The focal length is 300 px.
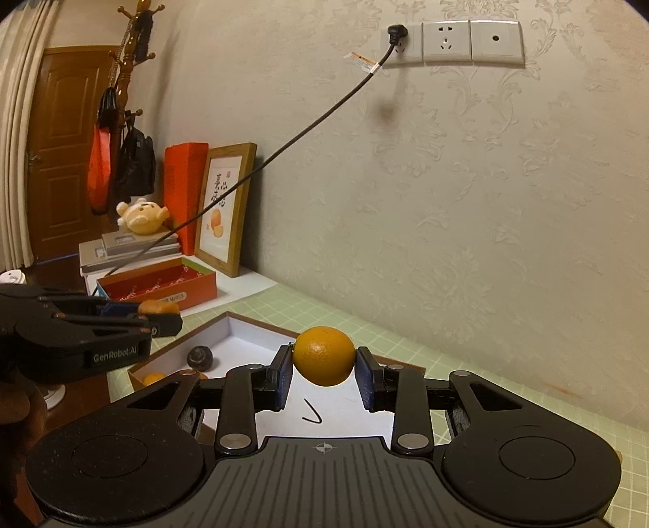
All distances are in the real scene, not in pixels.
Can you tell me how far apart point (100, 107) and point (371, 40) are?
1.13m

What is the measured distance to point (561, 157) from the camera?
0.31m

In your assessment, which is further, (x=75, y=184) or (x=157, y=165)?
(x=75, y=184)

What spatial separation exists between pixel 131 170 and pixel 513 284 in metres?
1.43

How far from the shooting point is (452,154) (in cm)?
42.5

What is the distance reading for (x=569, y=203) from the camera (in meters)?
0.32

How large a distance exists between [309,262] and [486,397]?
629mm

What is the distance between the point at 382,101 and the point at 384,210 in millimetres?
208

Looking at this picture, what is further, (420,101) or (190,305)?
(190,305)

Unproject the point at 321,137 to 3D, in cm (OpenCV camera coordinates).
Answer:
(-0.7, -30.2, 59.1)

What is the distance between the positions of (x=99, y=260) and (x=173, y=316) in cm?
78.3

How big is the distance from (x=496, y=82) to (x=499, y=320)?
381 millimetres

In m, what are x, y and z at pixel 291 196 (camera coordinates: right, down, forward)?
(-0.077, -0.198, 0.691)

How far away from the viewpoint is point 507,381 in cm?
40.6

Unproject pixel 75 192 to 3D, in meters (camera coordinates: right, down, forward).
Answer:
(-2.298, -0.811, 2.001)

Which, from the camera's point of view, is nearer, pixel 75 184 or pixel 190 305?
pixel 190 305

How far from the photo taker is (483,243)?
426 mm

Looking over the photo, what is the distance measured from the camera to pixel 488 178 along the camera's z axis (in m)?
0.40

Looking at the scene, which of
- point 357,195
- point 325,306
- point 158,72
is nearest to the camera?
point 357,195

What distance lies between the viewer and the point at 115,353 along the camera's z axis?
0.428ft

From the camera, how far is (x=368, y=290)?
600 millimetres

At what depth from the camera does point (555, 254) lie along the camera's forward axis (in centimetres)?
34.9

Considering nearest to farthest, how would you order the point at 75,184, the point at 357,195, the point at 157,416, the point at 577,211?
the point at 157,416 → the point at 577,211 → the point at 357,195 → the point at 75,184
